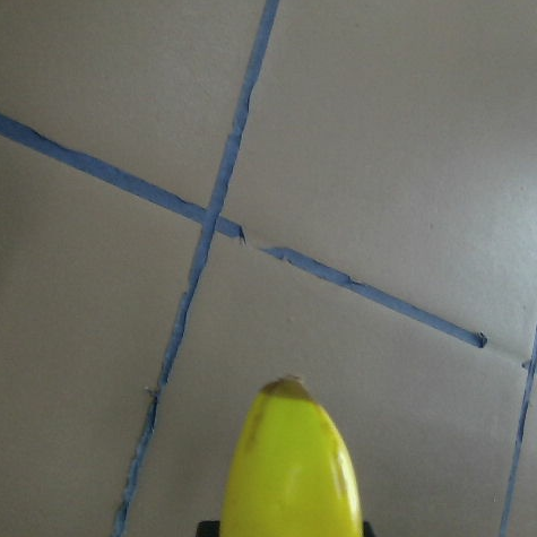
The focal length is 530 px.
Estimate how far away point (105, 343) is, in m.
0.29
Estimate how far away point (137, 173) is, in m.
0.30
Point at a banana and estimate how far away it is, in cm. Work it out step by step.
Location: (291, 487)
Opposite edges: (234, 457), (349, 457)
Apparent span = 349 − 234 = 115 px
Actual span ≈ 3.1 cm
Distance from the camera = focal length × actual span / apparent span = 530 × 3.1 / 115 = 14.3 cm
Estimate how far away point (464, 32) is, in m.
0.47
